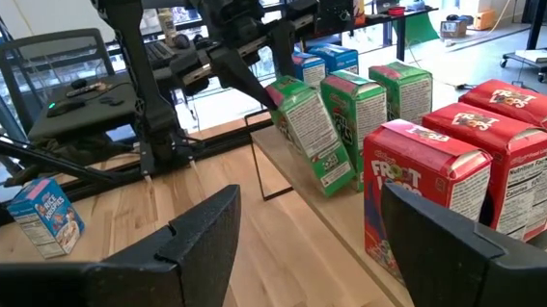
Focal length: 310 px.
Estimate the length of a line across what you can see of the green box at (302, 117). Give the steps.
Real size ≈ 13.5 cm
Edge pixels: (276, 81), (348, 182)
Size in the image = √((348 − 276)² + (182 − 81)²) = 124 px
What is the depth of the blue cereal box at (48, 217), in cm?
54.7
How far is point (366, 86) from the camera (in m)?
0.32
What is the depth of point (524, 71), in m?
3.00
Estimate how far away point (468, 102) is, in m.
0.26
